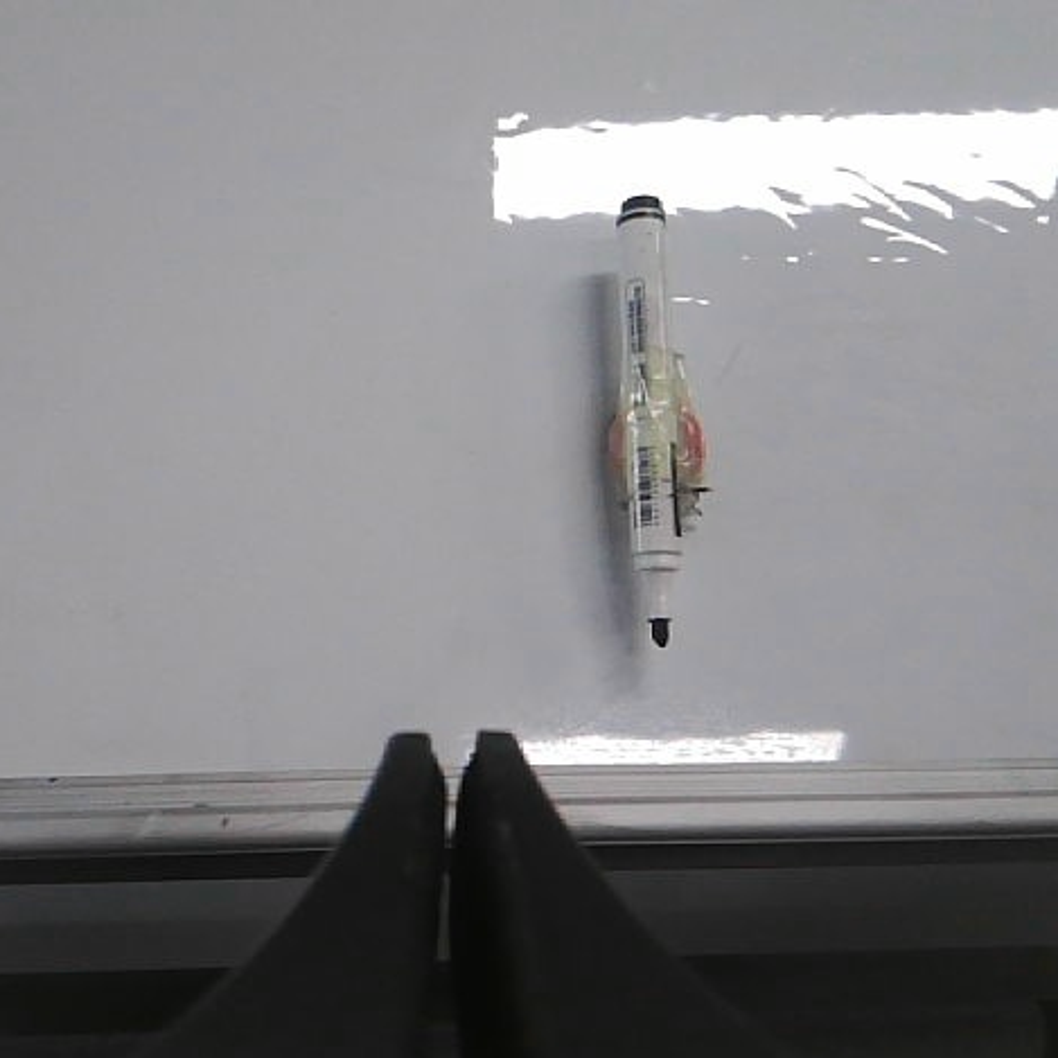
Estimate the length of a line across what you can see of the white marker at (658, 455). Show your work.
Actual span ≈ 13.3 cm
Edges: (658, 201), (658, 646)
Span in the image = 646 - 201 = 445 px
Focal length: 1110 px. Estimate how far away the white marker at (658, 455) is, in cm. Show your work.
Distance = focal length · actual span / span in the image = 1110 · 13.3 / 445 = 33.2 cm
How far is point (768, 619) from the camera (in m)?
0.332
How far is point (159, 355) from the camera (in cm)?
34.3
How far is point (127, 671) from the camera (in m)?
0.319
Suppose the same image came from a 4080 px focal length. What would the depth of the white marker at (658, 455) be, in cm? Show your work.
Distance = focal length · actual span / span in the image = 4080 · 13.3 / 445 = 121.9 cm
